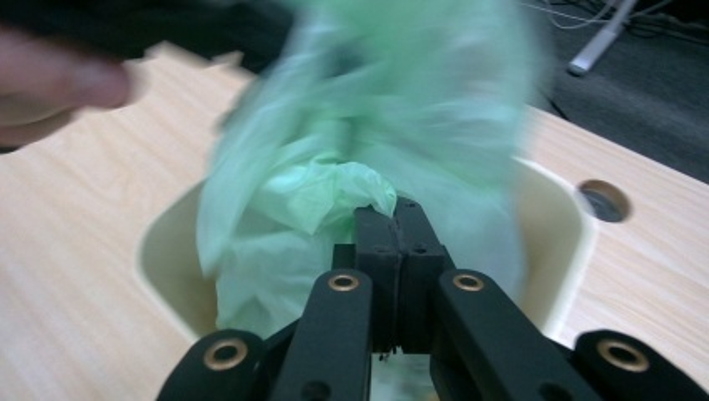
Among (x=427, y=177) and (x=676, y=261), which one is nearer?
(x=427, y=177)

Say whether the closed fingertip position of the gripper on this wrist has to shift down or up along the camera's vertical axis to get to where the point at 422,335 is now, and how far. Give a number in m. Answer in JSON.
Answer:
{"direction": "down", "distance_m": 0.024}

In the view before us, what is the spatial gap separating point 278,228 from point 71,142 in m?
0.377

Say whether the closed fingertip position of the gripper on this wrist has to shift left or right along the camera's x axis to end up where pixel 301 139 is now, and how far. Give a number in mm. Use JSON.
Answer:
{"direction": "left", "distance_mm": 24}

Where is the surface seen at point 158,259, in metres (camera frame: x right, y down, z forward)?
(-0.082, 0.025, 0.152)

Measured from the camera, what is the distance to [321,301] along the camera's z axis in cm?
6.5

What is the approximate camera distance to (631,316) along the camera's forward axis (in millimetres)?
283

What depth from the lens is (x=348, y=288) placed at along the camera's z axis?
6.9 cm

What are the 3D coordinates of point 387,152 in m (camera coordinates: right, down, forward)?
(0.012, -0.017, 0.133)

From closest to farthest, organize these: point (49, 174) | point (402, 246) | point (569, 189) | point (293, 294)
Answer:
point (402, 246) < point (293, 294) < point (569, 189) < point (49, 174)

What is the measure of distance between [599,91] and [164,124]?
1574 millimetres

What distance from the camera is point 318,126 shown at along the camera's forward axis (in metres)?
0.111

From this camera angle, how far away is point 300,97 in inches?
3.84

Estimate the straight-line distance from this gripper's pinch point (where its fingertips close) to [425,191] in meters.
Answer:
0.025

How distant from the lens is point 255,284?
0.397 ft

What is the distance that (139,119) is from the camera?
15.33 inches

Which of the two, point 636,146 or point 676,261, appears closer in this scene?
point 676,261

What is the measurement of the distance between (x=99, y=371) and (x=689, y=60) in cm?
214.4

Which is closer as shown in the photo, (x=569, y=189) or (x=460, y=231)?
(x=460, y=231)

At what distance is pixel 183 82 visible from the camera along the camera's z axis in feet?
1.392

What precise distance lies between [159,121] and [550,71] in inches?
60.35

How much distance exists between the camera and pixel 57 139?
37.2 centimetres

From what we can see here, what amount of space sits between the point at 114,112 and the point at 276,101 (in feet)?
1.285

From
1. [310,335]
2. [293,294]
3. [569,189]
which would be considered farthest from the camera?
[569,189]

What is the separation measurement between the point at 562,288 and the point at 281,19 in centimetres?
14.4

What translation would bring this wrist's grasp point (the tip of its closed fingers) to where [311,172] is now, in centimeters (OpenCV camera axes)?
(-2.1, -1.5, -0.3)

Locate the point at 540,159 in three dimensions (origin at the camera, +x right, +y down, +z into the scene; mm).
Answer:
(193, -42, 373)
